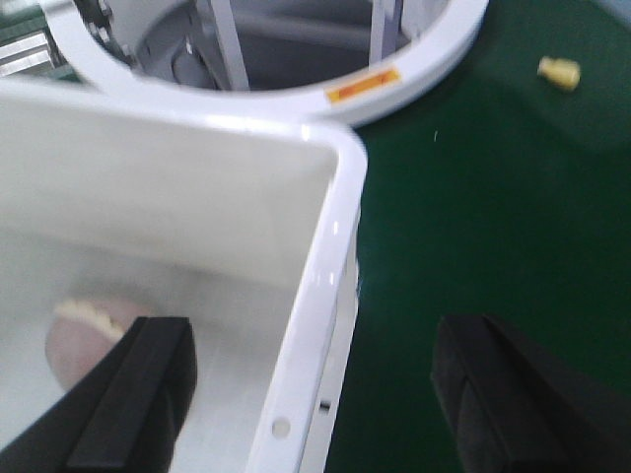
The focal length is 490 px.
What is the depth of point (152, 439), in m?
0.08
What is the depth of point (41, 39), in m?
0.72
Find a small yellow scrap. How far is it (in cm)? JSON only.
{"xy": [559, 72], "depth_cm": 58.5}
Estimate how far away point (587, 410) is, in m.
0.07
